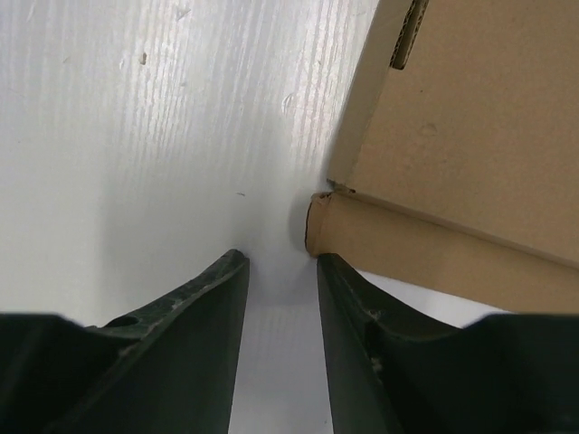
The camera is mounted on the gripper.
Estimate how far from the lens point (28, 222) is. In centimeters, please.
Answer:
Roughly 14.3 cm.
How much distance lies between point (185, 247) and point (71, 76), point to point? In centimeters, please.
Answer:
About 7.8 cm, straight-line.
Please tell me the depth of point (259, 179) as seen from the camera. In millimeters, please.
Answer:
Approximately 148 mm.
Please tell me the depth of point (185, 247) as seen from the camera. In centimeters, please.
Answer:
15.2 cm, roughly.
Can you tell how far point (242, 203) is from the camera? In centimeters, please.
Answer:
Roughly 14.9 cm from the viewpoint.
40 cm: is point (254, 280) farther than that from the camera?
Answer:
nope
